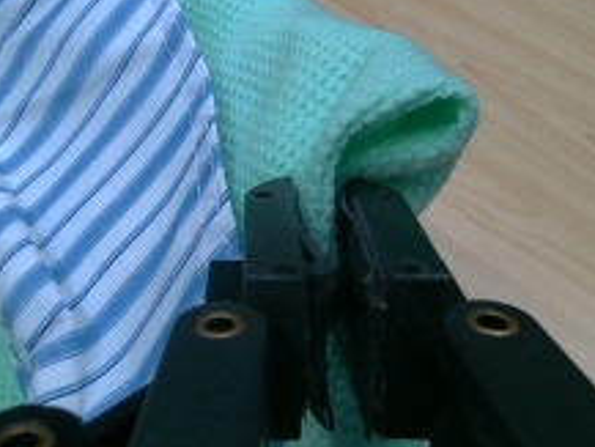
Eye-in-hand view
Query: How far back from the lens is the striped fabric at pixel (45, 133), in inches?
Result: ~5.7 in
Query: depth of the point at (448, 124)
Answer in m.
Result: ~0.112 m
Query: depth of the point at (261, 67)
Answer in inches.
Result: ~5.1 in
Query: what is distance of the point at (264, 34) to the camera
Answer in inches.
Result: ~5.3 in
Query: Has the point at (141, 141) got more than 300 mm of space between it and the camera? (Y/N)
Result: N
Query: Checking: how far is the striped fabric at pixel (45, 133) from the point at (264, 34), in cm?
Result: ~6.1 cm
